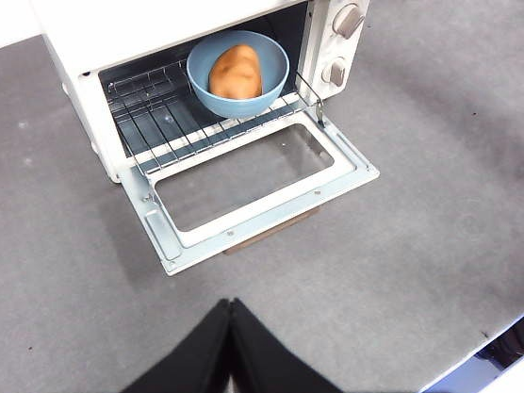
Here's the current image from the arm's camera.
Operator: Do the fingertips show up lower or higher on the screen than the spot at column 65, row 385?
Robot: In the 2D image, the fingertips appear higher than the spot at column 65, row 385.
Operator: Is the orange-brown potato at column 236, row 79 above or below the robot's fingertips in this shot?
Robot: In the shot, the orange-brown potato at column 236, row 79 is above the robot's fingertips.
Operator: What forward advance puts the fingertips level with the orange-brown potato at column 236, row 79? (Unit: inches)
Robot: Looks like 17 in.
